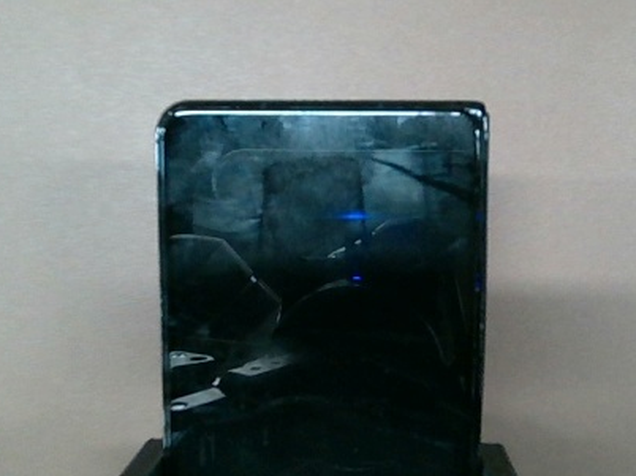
Prompt: I'd like the distance from the camera to the slab phone at (323, 321).
Response: 12.8 centimetres

Prompt: Estimate depth: the spot at (448, 432).
Response: 12.7 centimetres

Prompt: What distance is the spot at (462, 312) from the camera at?
Response: 12.5 centimetres

Prompt: Can you estimate how far the spot at (505, 200) is from the slab phone at (323, 321)?
Response: 9.6 centimetres

Prompt: So how far away from us is the spot at (261, 434) in this picture?
Response: 13.1 centimetres

Prompt: Looking at this photo, is the spot at (505, 200) farther from the camera than the spot at (492, 456)?
Response: yep

Prompt: If I drew a straight line from the spot at (492, 456) to the spot at (448, 432), how long would it be?
Response: 2.1 centimetres

